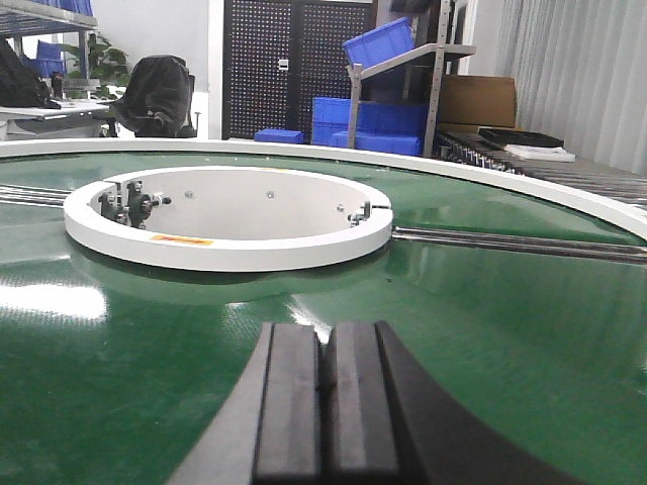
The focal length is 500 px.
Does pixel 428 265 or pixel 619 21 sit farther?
pixel 619 21

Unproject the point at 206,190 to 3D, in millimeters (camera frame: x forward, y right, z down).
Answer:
(1205, -276, -86)

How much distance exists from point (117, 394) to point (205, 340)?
0.107 m

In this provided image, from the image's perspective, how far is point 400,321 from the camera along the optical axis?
0.570m

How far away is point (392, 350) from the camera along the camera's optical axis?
0.110 meters

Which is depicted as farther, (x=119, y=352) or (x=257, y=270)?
(x=257, y=270)

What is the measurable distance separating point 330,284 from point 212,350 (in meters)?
0.214

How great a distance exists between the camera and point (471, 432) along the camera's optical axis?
0.082m

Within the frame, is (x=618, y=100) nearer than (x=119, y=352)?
No

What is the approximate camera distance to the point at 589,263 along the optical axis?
823 millimetres

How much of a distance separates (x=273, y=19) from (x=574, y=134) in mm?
2674

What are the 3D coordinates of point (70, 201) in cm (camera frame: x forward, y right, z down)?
(81.5, -40.6, -4.0)

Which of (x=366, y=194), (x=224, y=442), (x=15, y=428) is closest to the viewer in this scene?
(x=224, y=442)

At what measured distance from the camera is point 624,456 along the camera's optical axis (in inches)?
14.86

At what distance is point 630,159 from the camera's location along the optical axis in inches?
92.58

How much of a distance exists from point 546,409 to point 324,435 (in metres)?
0.409

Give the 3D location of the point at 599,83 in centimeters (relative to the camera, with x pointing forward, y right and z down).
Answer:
(268.0, 148.1, -76.2)

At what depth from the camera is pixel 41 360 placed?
44.9 cm

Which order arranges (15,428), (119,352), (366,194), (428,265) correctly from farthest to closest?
(366,194)
(428,265)
(119,352)
(15,428)

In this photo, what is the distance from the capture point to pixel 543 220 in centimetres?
108.2

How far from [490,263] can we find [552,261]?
0.115 metres

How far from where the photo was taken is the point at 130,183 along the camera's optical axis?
1018 millimetres

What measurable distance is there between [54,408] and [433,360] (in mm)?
333
